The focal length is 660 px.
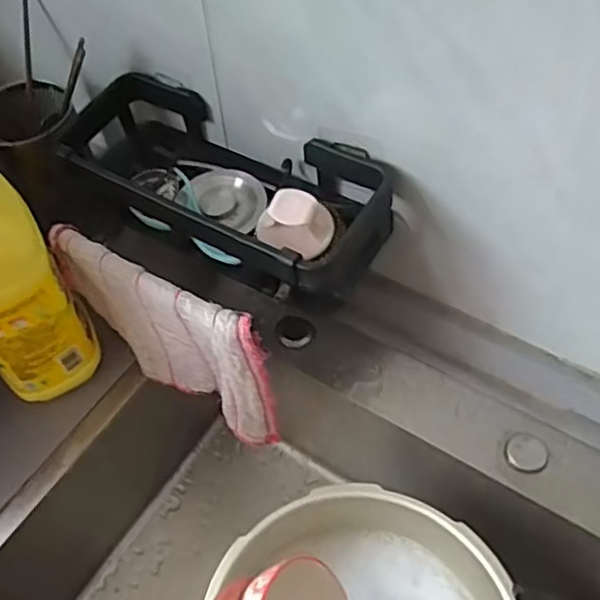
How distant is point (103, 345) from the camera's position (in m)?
0.655

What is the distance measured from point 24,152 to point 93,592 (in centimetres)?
46.9

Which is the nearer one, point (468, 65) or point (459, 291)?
point (468, 65)

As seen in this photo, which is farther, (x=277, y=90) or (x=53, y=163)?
(x=53, y=163)

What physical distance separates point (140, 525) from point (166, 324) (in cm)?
32.2

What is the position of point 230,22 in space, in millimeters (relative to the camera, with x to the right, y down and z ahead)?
(-56, -220, 523)

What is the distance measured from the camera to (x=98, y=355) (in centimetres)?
62.7

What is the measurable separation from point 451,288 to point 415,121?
15.9 cm

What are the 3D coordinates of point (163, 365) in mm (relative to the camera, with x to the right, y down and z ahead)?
(-125, 60, 595)

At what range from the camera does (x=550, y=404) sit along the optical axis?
24.02 inches

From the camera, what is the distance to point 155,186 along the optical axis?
60.0cm

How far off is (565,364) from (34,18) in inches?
23.57

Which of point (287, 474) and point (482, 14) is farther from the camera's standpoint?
point (287, 474)

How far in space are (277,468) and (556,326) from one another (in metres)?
0.374

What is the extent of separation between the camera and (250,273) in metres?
0.535

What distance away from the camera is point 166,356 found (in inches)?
22.85

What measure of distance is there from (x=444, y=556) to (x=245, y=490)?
9.43 inches

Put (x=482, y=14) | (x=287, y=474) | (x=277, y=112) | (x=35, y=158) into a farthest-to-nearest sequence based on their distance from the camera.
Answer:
(x=287, y=474)
(x=35, y=158)
(x=277, y=112)
(x=482, y=14)

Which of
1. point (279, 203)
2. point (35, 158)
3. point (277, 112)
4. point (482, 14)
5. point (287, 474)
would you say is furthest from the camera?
point (287, 474)

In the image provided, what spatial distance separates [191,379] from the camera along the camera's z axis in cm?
59.4

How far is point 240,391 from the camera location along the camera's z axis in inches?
21.26

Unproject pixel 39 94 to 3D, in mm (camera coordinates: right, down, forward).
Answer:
(-271, -213, 676)

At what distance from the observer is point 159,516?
74.6 centimetres
